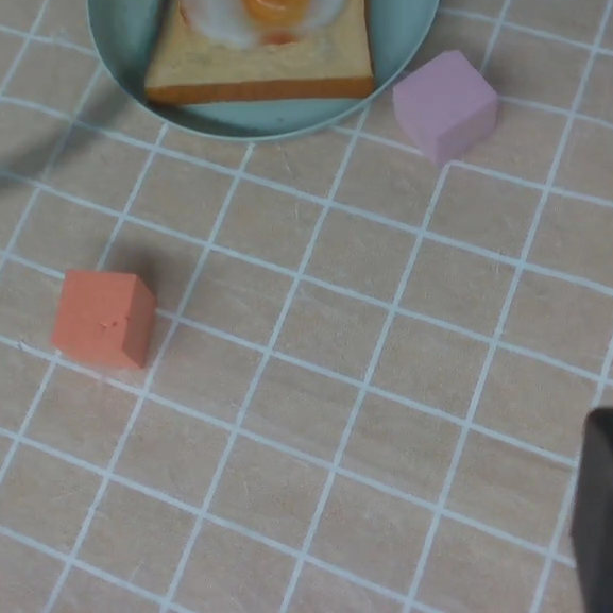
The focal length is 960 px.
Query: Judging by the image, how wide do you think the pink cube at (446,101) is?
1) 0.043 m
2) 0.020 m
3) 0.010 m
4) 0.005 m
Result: 1
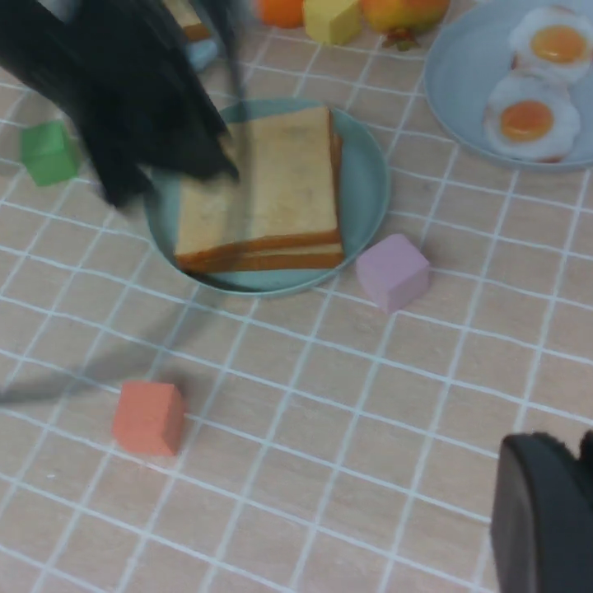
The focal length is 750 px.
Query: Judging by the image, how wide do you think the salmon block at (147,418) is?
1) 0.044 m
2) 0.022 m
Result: 1
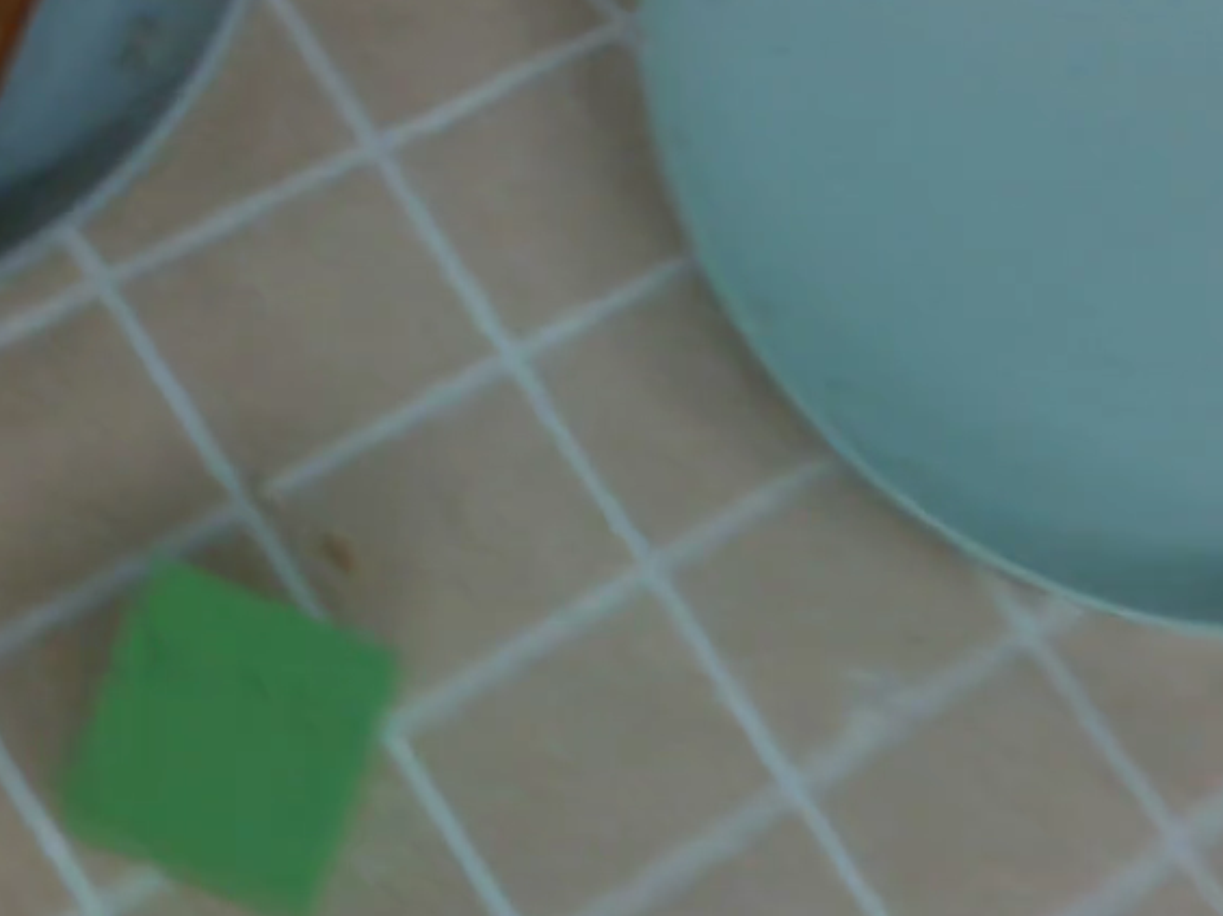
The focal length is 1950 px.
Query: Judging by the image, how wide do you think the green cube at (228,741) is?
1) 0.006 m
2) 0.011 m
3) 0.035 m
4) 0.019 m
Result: 3
